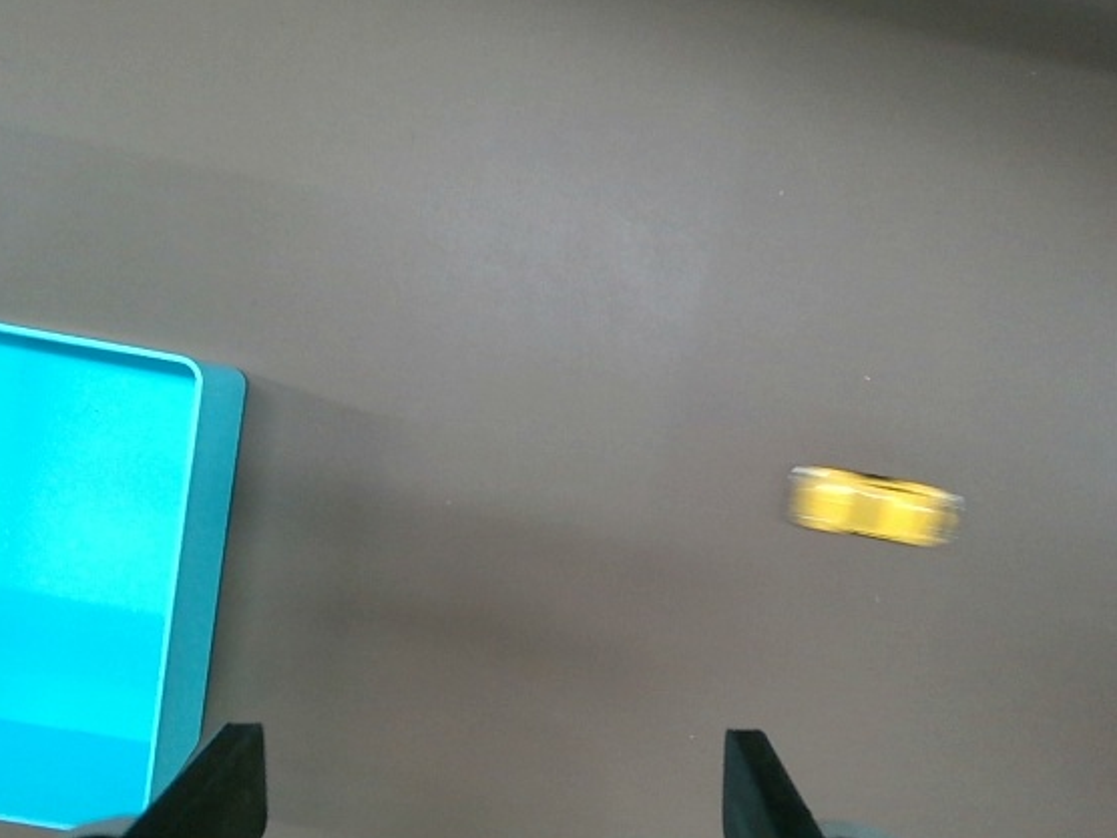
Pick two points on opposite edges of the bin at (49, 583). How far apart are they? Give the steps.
Real size ≈ 33.3 cm
Edges: (9, 820), (73, 338)
Size in the image = √((73 − 9)² + (820 − 338)²) = 486 px
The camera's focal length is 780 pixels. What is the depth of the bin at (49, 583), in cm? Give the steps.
Depth = focal length × real size ÷ size in the image = 780 × 33.3 ÷ 486 = 53.4 cm
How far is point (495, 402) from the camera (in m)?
0.573
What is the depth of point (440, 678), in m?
0.599
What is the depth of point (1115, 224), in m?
0.560
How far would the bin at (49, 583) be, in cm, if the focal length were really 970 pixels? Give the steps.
Depth = focal length × real size ÷ size in the image = 970 × 33.3 ÷ 486 = 66.5 cm
